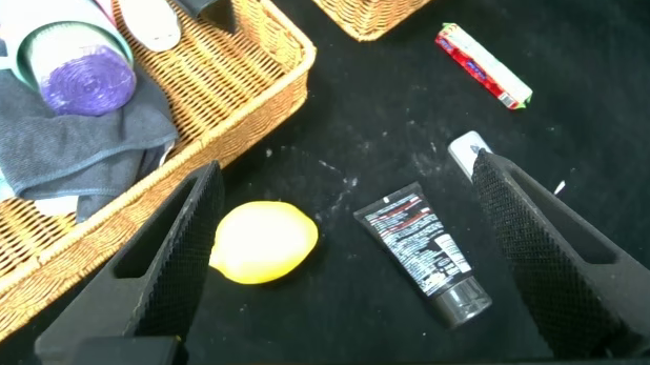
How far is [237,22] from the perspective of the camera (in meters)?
0.367

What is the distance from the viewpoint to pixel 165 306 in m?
0.078

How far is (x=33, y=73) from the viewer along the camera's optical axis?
0.247m

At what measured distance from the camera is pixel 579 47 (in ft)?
1.512

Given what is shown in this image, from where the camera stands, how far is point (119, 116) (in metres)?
0.277

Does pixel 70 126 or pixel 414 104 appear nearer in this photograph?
pixel 70 126

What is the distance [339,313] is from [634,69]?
20.18 inches

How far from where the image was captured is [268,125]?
337 millimetres

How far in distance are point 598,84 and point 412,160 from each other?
29.4cm

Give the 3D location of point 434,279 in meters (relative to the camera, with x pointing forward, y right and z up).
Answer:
(0.285, 0.092, -0.081)

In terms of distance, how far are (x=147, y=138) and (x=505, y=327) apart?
1.187 ft

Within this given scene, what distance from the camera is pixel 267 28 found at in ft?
1.107

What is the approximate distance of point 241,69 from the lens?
1.191ft

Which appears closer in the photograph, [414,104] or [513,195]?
[513,195]

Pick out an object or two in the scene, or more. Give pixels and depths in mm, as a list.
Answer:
- lemon (264, 241): 260 mm

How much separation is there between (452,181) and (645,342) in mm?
309

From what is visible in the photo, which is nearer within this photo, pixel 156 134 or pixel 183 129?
pixel 156 134

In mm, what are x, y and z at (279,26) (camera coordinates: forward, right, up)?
(322, -44, 149)
